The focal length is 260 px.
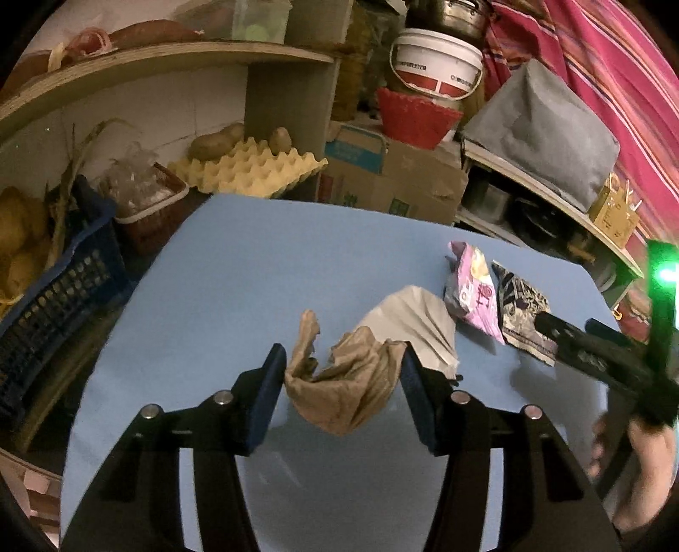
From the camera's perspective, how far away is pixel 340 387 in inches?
3.47

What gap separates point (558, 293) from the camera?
292 millimetres

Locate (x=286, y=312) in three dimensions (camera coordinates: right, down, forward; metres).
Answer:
(-0.043, 0.027, 0.208)

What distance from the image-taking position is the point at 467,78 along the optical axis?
0.56 meters

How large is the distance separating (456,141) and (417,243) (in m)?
0.73

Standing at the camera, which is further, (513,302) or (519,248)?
(519,248)

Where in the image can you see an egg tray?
(251, 170)

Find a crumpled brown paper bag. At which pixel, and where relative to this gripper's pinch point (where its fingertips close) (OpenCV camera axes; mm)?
(340, 382), offset (0, 3, -41)

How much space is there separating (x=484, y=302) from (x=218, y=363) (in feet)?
0.74

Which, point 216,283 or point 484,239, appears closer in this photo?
point 216,283

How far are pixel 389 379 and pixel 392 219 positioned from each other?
0.840 feet

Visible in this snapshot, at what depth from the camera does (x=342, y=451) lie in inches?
5.48

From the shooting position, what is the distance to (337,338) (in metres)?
0.20

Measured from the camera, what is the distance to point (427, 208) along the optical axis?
0.58m

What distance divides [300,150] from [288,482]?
2.196ft

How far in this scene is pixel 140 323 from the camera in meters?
0.17

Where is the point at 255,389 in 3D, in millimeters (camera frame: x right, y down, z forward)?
(-28, 36, 77)

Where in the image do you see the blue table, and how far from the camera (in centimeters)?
[238,272], 23.1 centimeters

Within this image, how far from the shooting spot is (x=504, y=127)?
1.988ft

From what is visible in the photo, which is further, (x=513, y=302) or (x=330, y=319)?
(x=513, y=302)
